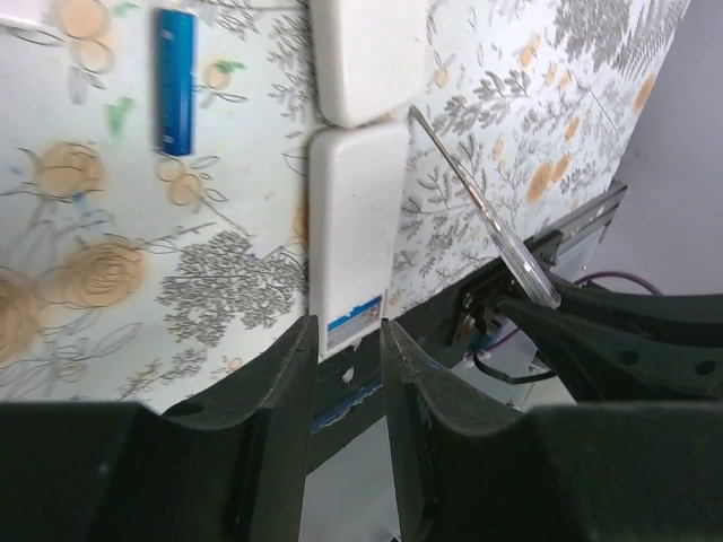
<question>What's the z-distance of point 400,267 from the camera?</question>
<answer>11.8 inches</answer>
<question>What's the depth of point 233,110 in this frame?</question>
<answer>6.4 inches</answer>
<question>I'd like the distance from the camera to point 41,323.</question>
<answer>6.0 inches</answer>
<question>depth from camera for point 332,299</question>
<answer>9.3 inches</answer>
<question>For point 373,200 and point 193,18, whose distance to the camera is larger?</question>
<answer>Point 373,200</answer>
<question>From where this photo was taken, how far away is point 200,384?</question>
<answer>8.6 inches</answer>
